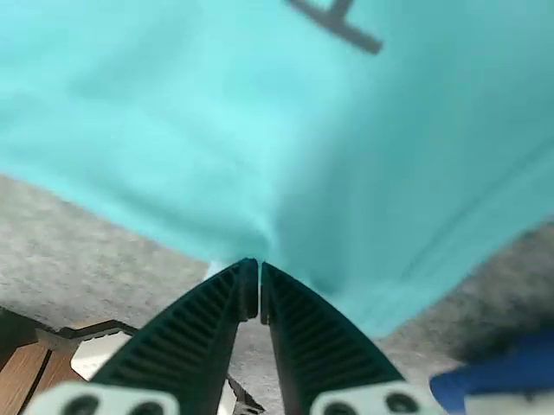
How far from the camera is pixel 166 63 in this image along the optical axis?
102 mm

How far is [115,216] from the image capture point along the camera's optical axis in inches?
6.02

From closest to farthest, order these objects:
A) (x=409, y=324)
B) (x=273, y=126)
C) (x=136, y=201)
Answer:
(x=273, y=126), (x=136, y=201), (x=409, y=324)

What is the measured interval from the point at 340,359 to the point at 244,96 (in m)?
0.070

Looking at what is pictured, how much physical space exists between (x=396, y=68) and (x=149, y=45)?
61 millimetres

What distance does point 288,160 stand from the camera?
116mm

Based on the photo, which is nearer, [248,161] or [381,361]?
[381,361]

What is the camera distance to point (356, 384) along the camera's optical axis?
81 mm

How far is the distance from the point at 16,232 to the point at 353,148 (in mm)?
161

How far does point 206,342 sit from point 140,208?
0.234 ft

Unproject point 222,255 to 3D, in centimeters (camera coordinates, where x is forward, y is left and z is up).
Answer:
(15.5, 2.5, -1.9)

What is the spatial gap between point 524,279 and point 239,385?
190 millimetres

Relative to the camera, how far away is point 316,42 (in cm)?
8.8

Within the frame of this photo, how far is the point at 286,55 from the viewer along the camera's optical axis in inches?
3.64

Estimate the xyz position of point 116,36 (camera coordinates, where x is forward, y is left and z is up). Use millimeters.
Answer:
(98, 42, 43)

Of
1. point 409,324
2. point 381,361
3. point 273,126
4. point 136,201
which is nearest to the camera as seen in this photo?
point 381,361

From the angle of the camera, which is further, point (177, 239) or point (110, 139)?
point (177, 239)

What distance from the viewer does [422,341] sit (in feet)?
0.564

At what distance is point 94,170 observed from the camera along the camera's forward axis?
0.138 m

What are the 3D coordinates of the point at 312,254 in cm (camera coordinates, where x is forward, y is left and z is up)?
(13.6, -0.9, -1.6)

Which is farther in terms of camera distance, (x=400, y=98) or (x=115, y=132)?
(x=115, y=132)

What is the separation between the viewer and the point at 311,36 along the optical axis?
3.44 inches

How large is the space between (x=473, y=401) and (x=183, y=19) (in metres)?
0.159
